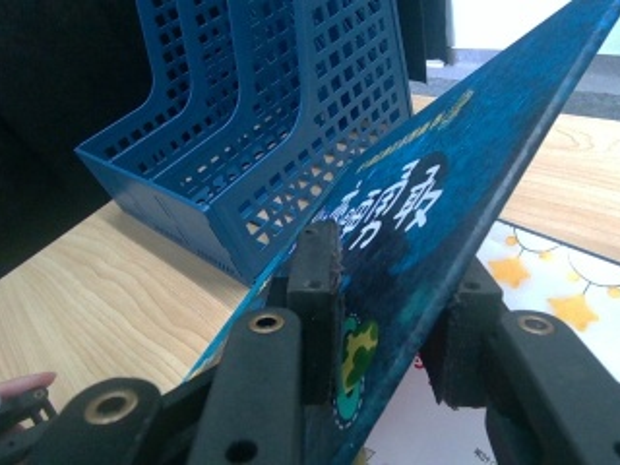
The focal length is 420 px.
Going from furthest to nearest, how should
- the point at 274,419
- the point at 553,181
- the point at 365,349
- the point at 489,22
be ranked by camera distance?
1. the point at 489,22
2. the point at 553,181
3. the point at 365,349
4. the point at 274,419

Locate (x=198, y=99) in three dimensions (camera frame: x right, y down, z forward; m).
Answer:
(-0.118, -0.142, 0.458)

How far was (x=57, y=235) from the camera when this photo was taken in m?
1.177

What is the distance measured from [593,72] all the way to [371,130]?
5.092 ft

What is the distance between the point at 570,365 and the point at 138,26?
133.2 centimetres

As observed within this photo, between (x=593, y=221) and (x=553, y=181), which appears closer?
(x=593, y=221)

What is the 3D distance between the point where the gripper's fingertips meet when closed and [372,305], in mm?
23

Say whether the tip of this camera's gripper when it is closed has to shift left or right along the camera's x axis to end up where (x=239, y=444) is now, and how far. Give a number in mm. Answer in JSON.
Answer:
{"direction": "left", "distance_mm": 25}

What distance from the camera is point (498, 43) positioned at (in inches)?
65.01

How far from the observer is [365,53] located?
370 mm

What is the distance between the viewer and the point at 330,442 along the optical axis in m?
0.073

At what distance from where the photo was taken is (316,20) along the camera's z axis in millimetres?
328

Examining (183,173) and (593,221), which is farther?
(183,173)

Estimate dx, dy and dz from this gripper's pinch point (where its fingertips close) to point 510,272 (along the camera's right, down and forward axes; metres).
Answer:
(0.125, 0.022, 0.176)

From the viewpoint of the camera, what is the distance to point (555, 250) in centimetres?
28.8

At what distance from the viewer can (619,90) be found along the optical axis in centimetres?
138.5

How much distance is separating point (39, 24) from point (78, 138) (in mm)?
269

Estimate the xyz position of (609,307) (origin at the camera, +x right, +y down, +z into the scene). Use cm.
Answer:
(18.6, 4.6, 24.7)

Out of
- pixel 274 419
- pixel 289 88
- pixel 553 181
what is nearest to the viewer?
pixel 274 419

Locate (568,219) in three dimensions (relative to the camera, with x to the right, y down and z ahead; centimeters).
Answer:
(19.6, -1.0, 30.4)

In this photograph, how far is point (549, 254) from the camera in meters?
0.288

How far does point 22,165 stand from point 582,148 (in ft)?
3.907

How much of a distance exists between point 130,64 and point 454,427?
4.052ft

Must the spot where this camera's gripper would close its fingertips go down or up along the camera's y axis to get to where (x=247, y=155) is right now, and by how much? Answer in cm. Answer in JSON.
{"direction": "up", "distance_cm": 8.2}

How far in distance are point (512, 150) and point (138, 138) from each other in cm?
49.8

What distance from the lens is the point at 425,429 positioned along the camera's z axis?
0.764 feet

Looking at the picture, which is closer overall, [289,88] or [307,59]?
[307,59]
